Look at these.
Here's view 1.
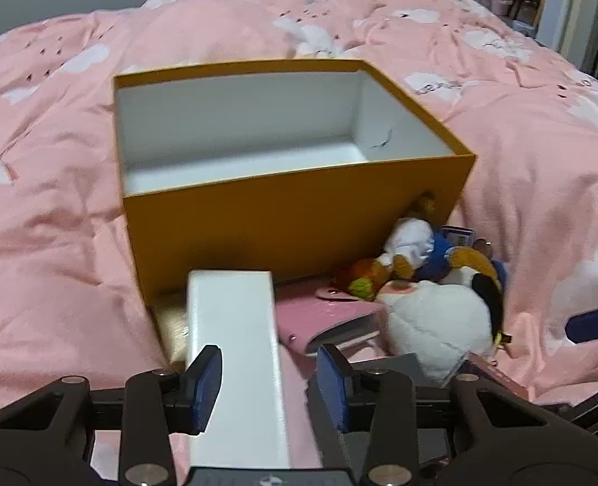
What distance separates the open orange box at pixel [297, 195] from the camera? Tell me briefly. About 29.2 centimetres.
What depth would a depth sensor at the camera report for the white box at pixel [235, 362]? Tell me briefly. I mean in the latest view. Close to 25.3 centimetres.
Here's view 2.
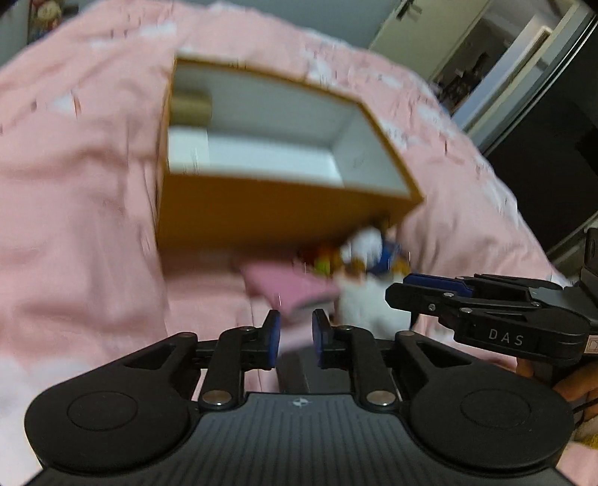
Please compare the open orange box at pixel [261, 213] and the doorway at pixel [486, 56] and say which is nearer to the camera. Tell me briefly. Should be the open orange box.
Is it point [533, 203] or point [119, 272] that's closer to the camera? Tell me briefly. Closer: point [119, 272]
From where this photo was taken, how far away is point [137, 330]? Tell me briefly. It's 17.4 centimetres away.
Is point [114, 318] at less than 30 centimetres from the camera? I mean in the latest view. yep
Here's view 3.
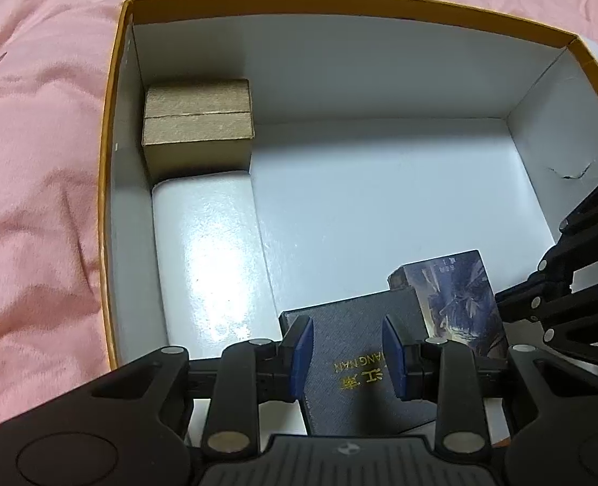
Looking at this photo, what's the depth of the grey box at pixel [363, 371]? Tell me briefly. 19.0 centimetres or so.
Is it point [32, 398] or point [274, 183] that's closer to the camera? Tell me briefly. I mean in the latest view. It looks like point [32, 398] is nearer.
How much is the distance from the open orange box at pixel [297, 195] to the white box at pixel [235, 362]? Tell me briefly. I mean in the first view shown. It comes to 12.2 centimetres.
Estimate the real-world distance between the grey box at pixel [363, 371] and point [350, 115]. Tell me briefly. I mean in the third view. Just about 17.8 centimetres.
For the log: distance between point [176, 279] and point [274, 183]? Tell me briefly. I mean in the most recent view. They're about 9.3 centimetres apart.
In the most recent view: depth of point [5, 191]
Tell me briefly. Close to 16.4 centimetres.
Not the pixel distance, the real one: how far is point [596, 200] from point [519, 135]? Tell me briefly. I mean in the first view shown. Around 11.3 centimetres, point to point.
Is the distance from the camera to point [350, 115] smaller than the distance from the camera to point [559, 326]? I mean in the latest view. nope
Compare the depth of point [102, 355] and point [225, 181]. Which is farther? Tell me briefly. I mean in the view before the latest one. point [225, 181]
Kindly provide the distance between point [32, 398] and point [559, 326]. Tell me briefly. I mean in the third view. My estimate is 24.9 centimetres.
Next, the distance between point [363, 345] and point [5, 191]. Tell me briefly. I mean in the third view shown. Estimated: 20.1 centimetres.
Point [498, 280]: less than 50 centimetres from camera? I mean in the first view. yep
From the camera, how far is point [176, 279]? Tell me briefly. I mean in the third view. 19.9 centimetres from the camera.
